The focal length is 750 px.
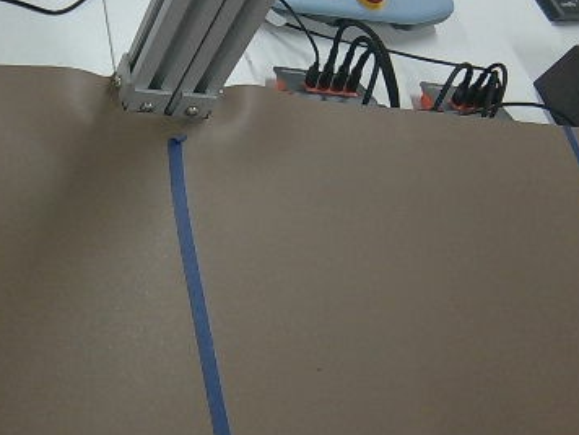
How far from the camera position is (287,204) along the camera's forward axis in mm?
531

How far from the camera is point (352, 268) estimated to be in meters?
0.530

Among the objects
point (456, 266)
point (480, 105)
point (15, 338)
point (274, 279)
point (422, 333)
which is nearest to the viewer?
point (15, 338)

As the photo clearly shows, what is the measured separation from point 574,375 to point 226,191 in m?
0.292

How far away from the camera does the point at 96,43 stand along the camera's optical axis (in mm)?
664

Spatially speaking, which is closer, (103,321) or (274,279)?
(103,321)

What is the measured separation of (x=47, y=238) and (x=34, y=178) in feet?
0.137

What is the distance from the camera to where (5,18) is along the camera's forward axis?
632 millimetres

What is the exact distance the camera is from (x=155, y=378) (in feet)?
1.389

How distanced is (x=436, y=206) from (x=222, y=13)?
245mm

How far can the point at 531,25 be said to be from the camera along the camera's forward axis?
99.8cm

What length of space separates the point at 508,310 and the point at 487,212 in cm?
8.4

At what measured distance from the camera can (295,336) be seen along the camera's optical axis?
0.481 metres

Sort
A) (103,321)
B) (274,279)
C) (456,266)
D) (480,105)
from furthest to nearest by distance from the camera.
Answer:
(480,105) → (456,266) → (274,279) → (103,321)

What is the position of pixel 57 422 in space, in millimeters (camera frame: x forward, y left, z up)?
(387, 122, -108)

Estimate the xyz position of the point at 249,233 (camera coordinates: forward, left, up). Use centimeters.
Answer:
(50.4, 2.7, -1.1)

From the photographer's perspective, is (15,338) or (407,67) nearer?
(15,338)

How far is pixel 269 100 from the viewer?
1.871ft

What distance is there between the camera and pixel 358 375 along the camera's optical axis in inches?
19.26

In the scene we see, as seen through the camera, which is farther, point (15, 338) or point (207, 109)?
point (207, 109)

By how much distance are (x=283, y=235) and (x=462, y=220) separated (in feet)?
0.537

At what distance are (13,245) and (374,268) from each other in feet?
0.815

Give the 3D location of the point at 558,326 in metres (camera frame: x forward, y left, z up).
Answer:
(0.594, -0.202, -0.083)
